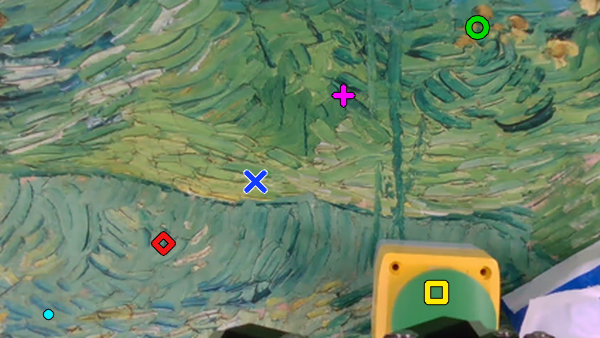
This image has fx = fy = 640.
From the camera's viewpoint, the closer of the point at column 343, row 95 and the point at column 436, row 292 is the point at column 436, row 292.
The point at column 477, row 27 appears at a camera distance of 16.9 in.
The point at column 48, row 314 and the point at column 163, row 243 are 3.6 in apart.
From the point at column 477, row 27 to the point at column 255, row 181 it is 7.3 in.
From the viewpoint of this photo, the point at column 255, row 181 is 17.5 in away.
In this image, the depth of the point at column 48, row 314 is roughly 18.0 in.
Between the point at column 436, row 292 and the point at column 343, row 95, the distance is 6.0 in.
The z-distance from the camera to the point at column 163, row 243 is 17.7 in.
